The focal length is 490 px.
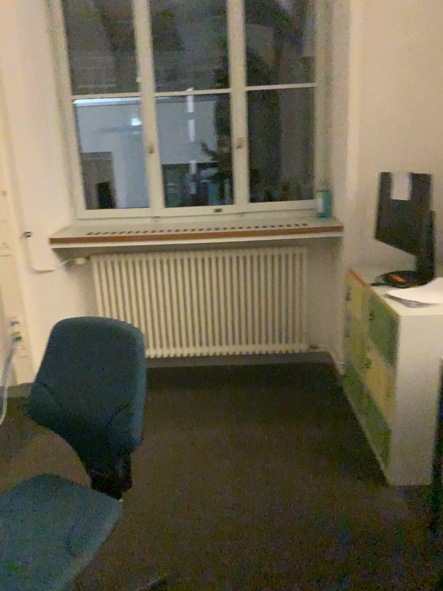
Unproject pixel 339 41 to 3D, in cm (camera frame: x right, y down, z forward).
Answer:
(65, -135, 268)

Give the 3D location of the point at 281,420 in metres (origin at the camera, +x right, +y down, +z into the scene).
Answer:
(0.34, 0.74, 2.77)

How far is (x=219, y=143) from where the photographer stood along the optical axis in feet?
10.7

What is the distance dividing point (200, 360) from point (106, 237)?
1.06 meters

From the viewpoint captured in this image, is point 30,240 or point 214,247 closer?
point 30,240

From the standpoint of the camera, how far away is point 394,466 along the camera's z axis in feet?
7.32

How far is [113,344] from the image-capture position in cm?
143

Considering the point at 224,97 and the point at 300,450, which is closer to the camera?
the point at 300,450

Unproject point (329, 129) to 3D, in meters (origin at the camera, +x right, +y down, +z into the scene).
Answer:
(0.65, -0.94, 2.89)

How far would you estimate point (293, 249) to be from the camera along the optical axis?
10.7ft

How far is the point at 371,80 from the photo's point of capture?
106 inches

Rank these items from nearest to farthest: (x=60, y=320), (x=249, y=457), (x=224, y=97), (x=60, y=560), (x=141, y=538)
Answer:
(x=60, y=560), (x=60, y=320), (x=141, y=538), (x=249, y=457), (x=224, y=97)

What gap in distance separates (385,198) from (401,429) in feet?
3.91

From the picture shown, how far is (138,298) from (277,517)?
1740mm

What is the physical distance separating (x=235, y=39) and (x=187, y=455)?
249 centimetres

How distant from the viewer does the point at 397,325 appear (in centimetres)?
203

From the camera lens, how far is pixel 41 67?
3.03 meters

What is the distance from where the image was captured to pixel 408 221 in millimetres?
2299

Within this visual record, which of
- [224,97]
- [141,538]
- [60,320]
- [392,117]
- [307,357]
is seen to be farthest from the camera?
[307,357]

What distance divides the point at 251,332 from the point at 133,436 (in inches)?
81.0

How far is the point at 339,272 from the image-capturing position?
3035 mm

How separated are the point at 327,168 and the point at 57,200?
1.77 m

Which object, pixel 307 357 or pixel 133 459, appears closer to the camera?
pixel 133 459
